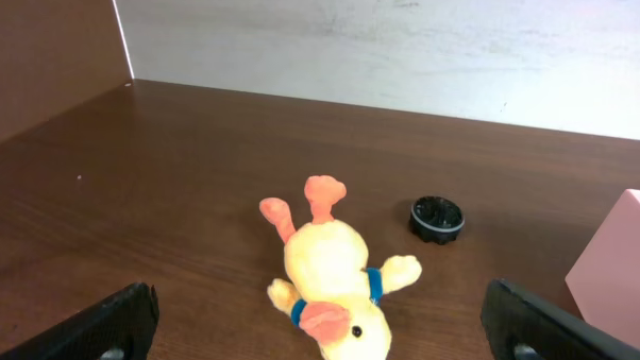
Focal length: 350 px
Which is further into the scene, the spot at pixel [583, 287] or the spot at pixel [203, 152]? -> Probably the spot at pixel [203, 152].
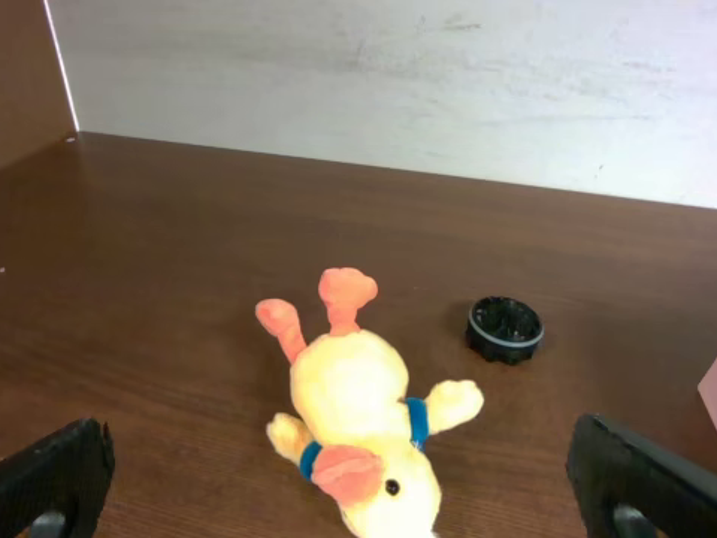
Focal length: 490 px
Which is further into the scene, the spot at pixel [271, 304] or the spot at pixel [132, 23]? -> Probably the spot at pixel [132, 23].
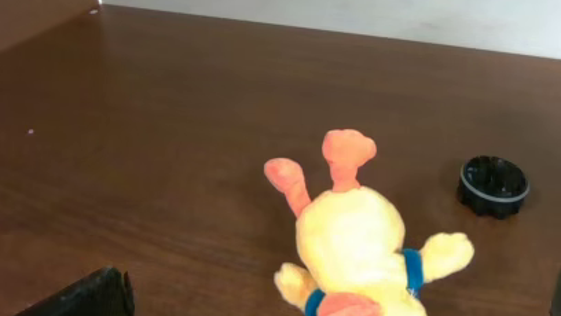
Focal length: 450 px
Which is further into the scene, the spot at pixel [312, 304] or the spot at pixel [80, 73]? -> Probably the spot at pixel [80, 73].
